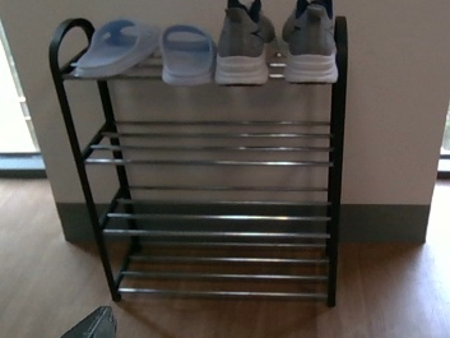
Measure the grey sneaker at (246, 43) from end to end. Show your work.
Physical size: about 12.0 cm
Edge pixels: (246, 7), (246, 83)
Apparent size = 83 - 7 = 76 px
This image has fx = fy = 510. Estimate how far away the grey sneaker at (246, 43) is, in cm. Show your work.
Distance = focal length * physical size / apparent size = 510 * 12.0 / 76 = 80.5 cm
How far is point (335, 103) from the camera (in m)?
0.903
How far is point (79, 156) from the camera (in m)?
1.012
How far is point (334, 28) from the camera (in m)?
0.873
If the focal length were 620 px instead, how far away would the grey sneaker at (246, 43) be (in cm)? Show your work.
Distance = focal length * physical size / apparent size = 620 * 12.0 / 76 = 97.9 cm
